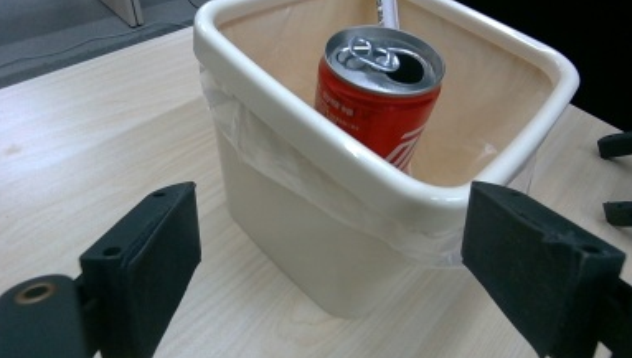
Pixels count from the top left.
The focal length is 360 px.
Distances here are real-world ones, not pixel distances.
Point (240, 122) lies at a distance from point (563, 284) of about 136 mm.
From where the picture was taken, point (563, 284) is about 64 mm away.
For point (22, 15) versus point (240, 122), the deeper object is point (22, 15).
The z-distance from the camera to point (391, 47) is 169 mm.
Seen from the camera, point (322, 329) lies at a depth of 235 mm.
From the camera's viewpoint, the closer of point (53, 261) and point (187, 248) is point (187, 248).
